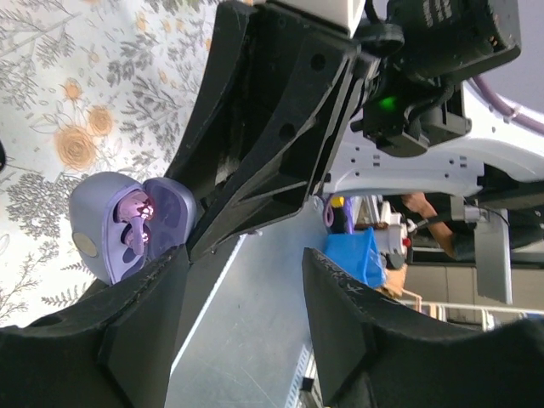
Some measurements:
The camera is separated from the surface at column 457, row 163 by 469mm.
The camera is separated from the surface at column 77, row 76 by 338mm.
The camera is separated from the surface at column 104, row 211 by 147mm.
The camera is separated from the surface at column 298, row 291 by 779mm.
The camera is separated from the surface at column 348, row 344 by 77mm.
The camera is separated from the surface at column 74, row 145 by 331mm.
